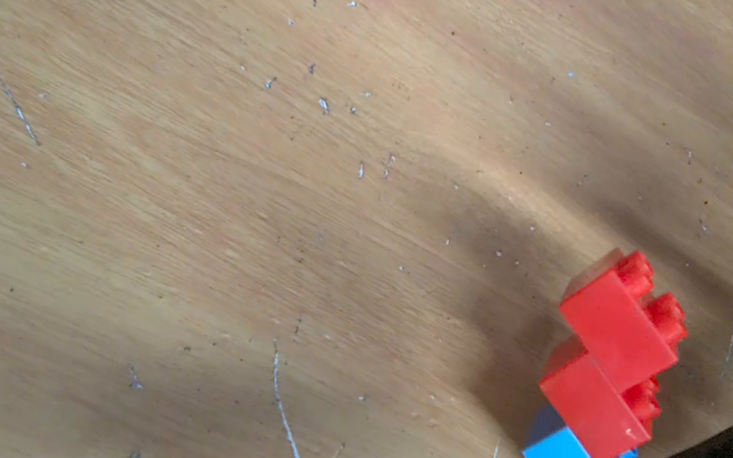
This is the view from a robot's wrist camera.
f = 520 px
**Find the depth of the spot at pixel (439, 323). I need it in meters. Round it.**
0.22 m

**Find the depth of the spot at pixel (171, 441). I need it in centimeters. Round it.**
17 cm

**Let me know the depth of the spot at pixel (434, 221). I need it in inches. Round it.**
9 in

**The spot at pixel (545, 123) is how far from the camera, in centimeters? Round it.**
29 cm

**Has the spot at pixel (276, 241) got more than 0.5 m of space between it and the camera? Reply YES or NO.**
NO

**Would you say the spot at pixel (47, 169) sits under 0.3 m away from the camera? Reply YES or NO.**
YES

